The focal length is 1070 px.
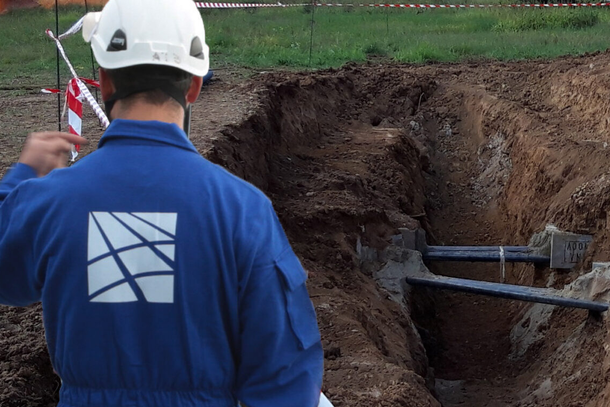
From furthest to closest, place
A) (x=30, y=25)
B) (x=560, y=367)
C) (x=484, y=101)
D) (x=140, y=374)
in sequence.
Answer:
(x=30, y=25)
(x=484, y=101)
(x=560, y=367)
(x=140, y=374)

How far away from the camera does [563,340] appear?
32.0 feet

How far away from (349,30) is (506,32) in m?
3.95

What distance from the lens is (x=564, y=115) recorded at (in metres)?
14.7

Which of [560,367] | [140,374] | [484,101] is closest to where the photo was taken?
[140,374]

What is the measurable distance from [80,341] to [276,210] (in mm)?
9741

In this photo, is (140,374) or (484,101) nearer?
(140,374)

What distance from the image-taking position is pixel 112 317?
2265 millimetres

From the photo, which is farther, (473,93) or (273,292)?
(473,93)

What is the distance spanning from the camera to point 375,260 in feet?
38.0

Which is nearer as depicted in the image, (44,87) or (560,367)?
(560,367)

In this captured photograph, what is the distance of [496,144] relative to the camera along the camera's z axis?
49.9ft

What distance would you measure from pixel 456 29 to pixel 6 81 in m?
11.8

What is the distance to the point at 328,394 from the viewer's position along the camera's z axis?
709 centimetres

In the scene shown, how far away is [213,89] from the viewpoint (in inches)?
629

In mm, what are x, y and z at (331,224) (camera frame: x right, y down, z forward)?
(275, 229, 11417)

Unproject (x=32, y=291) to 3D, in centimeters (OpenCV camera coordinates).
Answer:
(-64, 21, 245)

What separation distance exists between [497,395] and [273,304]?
7.92m

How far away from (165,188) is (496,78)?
15991 mm

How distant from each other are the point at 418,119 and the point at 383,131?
5.66 ft

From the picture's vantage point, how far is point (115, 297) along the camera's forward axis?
7.42ft

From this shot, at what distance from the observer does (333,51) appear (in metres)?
21.1

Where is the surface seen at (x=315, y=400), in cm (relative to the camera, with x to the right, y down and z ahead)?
(2, 44, 239)
